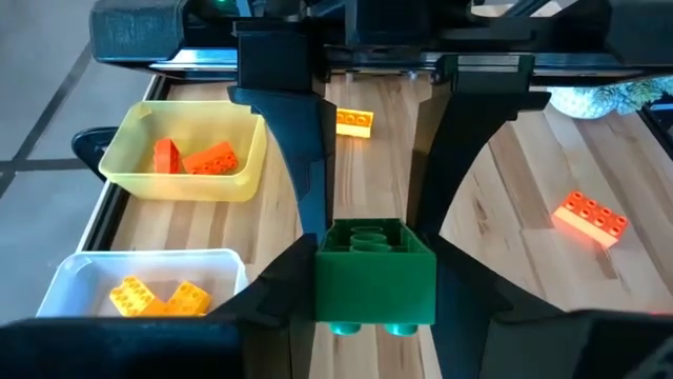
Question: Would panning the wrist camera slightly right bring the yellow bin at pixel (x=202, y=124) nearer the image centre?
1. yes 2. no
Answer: 2. no

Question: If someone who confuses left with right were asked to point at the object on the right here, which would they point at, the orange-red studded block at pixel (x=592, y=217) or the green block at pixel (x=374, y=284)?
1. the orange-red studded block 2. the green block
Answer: 2. the green block

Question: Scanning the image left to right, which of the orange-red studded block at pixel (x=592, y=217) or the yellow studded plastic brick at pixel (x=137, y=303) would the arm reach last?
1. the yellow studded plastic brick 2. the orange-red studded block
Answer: 2. the orange-red studded block

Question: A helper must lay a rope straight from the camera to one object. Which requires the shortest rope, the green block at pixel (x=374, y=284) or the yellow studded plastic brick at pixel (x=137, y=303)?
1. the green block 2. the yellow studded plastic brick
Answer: 1. the green block

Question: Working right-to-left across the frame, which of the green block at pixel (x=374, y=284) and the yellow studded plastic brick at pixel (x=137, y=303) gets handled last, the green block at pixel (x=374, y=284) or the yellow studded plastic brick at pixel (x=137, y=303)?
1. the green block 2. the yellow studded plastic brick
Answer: 2. the yellow studded plastic brick

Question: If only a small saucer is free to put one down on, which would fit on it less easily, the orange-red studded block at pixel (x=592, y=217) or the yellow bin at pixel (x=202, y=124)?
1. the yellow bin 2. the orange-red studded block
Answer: 1. the yellow bin

